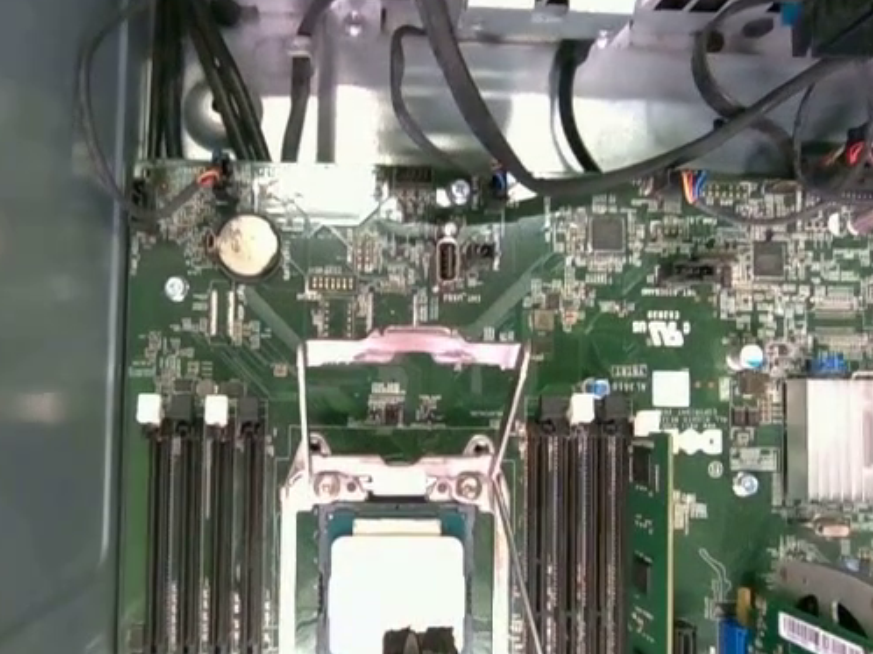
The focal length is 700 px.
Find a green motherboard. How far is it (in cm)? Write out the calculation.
Pixel: (574, 339)
Opposite edges: (123, 460), (787, 472)
Span in the image = √((787 - 123)² + (472 - 460)²) = 664 px
True span ≈ 22.6 cm
Distance from the camera = focal length × true span / span in the image = 700 × 22.6 / 664 = 23.8 cm
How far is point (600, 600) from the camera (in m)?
0.230
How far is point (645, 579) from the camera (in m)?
0.215
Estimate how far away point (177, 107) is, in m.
0.250
